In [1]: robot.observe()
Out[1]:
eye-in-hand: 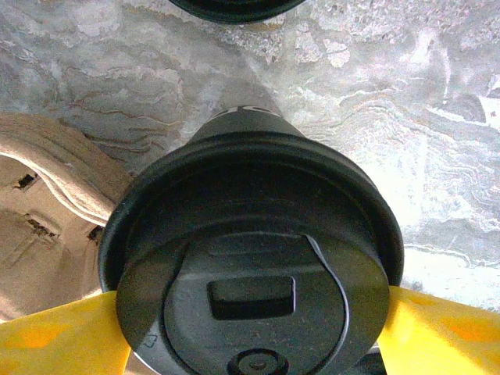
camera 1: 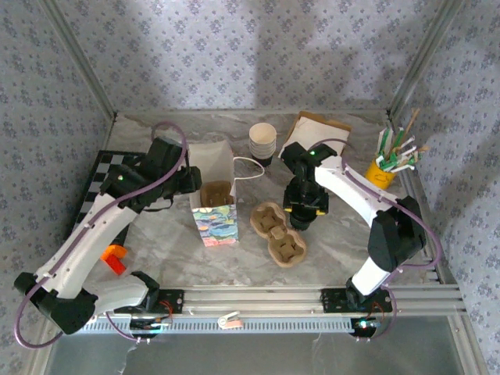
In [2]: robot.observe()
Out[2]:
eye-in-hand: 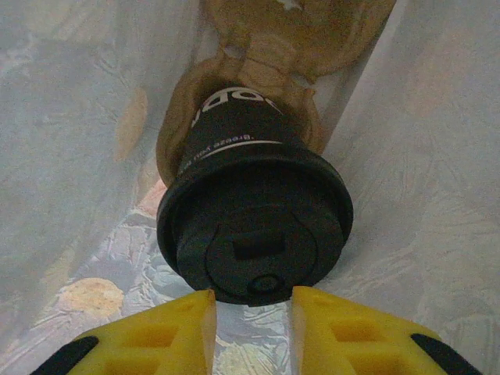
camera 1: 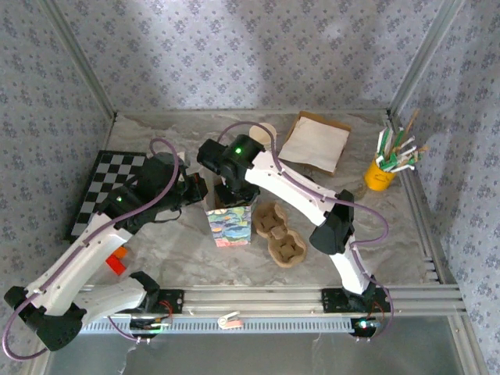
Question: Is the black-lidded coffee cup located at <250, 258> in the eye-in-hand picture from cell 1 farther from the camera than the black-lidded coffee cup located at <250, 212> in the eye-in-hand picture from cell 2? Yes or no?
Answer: no

